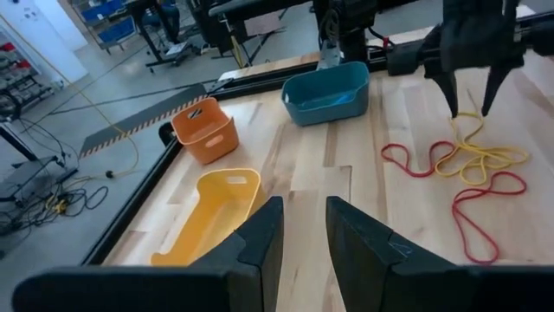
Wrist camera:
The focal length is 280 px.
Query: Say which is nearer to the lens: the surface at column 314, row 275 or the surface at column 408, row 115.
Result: the surface at column 314, row 275
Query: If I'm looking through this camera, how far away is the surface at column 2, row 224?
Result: about 2295 mm
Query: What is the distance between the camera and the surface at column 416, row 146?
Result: about 396 mm
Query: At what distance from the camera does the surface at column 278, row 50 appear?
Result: about 3325 mm
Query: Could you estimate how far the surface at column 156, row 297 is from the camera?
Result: about 36 mm
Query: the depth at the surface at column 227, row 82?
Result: about 747 mm
